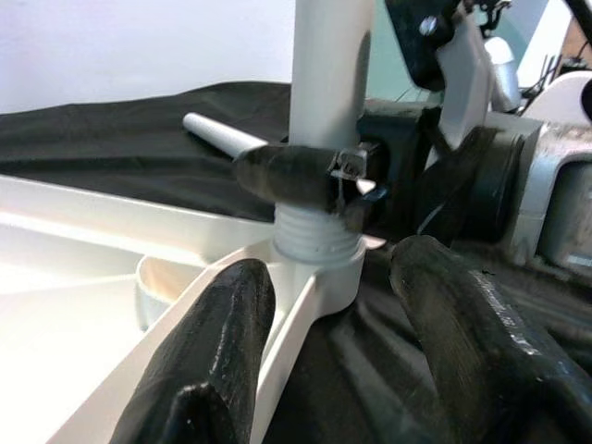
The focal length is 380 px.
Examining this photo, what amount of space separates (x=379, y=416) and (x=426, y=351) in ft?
0.313

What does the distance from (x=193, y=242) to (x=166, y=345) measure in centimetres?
16.9

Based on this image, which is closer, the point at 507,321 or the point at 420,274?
the point at 507,321

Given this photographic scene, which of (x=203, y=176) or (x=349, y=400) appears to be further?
(x=203, y=176)

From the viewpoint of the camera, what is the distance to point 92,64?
577 millimetres

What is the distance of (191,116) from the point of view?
459mm

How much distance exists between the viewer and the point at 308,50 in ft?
0.512

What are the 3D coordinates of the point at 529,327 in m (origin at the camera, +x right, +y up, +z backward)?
(0.038, -0.017, -0.062)

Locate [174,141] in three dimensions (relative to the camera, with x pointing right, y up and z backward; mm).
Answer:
(-150, 96, -446)

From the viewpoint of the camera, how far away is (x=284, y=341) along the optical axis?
0.155 meters

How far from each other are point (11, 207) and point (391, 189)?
0.824ft

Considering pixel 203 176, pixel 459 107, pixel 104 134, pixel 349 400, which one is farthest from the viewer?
pixel 104 134

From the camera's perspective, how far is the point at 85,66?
1.876 ft

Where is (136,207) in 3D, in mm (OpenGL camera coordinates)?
(-100, 9, -228)

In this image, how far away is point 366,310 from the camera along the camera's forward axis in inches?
8.51

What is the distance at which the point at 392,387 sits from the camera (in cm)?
17.4

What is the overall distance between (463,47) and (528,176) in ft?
0.166

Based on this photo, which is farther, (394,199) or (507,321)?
(394,199)

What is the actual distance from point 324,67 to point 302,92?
0.014 meters

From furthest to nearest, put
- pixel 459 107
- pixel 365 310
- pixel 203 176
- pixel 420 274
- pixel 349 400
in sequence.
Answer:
pixel 203 176, pixel 365 310, pixel 349 400, pixel 459 107, pixel 420 274

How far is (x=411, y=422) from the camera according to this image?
0.522ft

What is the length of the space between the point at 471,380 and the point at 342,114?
122mm

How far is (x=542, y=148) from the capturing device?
0.432 ft
